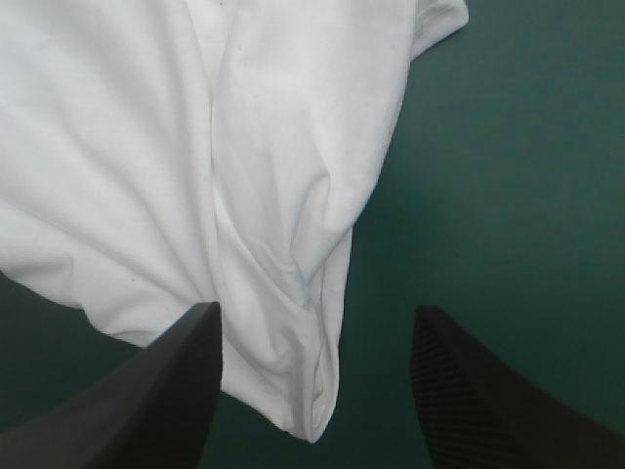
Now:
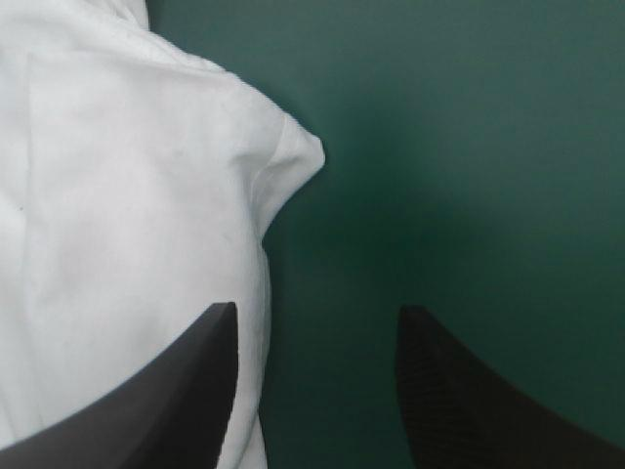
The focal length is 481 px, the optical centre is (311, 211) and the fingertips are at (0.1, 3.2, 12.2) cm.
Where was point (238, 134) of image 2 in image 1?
out of view
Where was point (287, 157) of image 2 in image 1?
[447, 5]
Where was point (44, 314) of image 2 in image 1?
[242, 71]
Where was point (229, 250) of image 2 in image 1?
[392, 59]
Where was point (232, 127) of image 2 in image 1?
out of view
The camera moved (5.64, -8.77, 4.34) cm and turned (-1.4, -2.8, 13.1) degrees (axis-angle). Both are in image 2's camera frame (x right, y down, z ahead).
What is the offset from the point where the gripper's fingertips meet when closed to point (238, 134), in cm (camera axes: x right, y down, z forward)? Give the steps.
Match in image 1: out of view, so can't triangulate
Estimated depth ≈ 15.7 cm
Right of the camera = (x − centre x) × depth ÷ focal length = (238 − 311) × 15.7 ÷ 481 = -2.4 cm
Down from the camera = (y − centre y) × depth ÷ focal length = (134 − 211) × 15.7 ÷ 481 = -2.5 cm
Offset = (right, down, depth) − fingertips = (-2.4, -2.5, 15.7) − (0.1, 3.2, 12.2) = (-2.5, -5.7, 3.5) cm
Is that point where the fingertips would close? no
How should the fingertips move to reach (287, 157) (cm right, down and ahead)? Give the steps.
Match in image 1: (447, 5)
Lens distortion: small
Without the rotation = (447, 5) rotated by (1.4, 2.8, -13.1) degrees = (421, -41)
Shift in y = -41 − 157 = -198 px
Pixels from centre = -41 − 211 = -252 px
Depth = (focal length × move down − pixels from centre × move ahead) ÷ shift = (481 × (-8.77) − (-252) × 4.34) ÷ (-198) = (-4218.37 − (-1093.68)) ÷ (-198) = -3124.69 ÷ (-198) = 15.8 cm
Right of the camera = (x − centre x) × depth ÷ focal length = (287 − 311) × 15.8 ÷ 481 = -0.8 cm
Down from the camera = (y − centre y) × depth ÷ focal length = (157 − 211) × 15.8 ÷ 481 = -1.8 cm
Offset = (right, down, depth) − fingertips = (-0.8, -1.8, 15.8) − (0.1, 3.2, 12.2) = (-0.9, -5.0, 3.6) cm
Is that point where the fingertips would close? no
